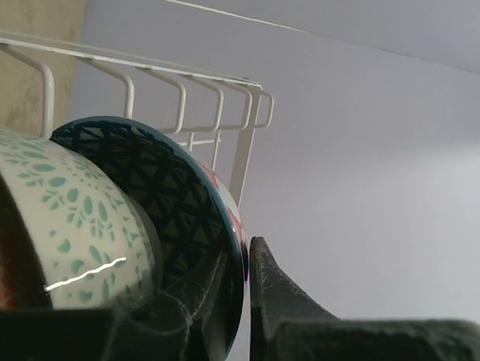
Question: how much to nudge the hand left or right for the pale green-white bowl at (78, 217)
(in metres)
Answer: left 0.040 m

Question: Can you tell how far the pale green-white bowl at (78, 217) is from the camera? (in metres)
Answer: approx. 0.095 m

